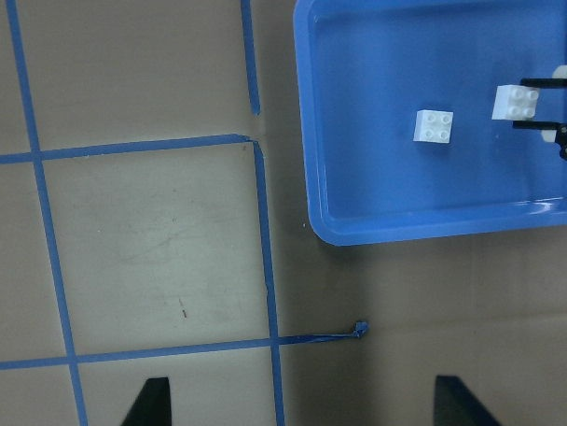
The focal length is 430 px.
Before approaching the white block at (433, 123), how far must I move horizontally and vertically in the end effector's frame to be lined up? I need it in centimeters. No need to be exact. Go 16 cm to the right and 13 cm up.
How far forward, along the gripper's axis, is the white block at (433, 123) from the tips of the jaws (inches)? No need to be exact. That'd be 12 in.
